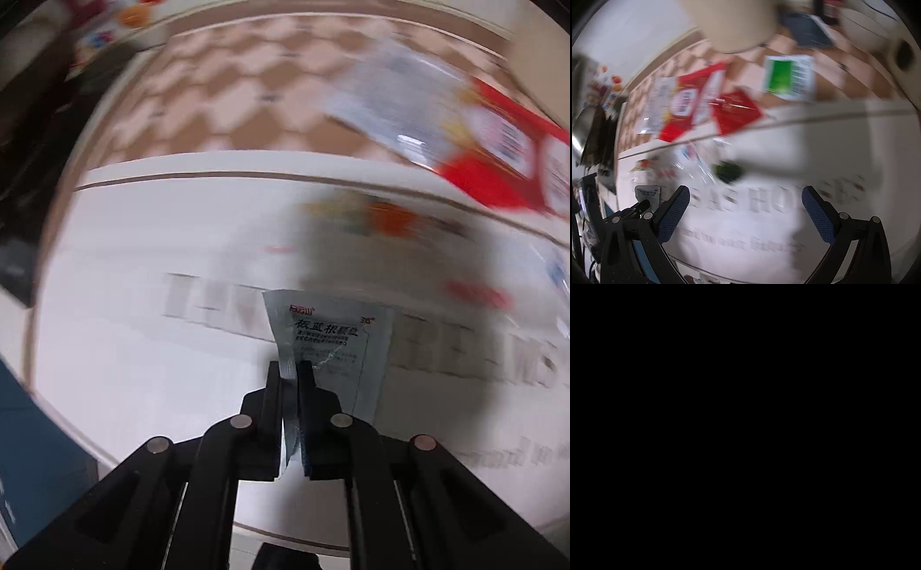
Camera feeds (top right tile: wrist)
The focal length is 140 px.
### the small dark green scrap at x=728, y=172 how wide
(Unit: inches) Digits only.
1.2

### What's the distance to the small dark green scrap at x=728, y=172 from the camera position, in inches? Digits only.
6.6

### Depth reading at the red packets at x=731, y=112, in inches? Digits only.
7.2

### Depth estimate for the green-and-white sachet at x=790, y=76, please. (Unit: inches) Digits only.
6.4

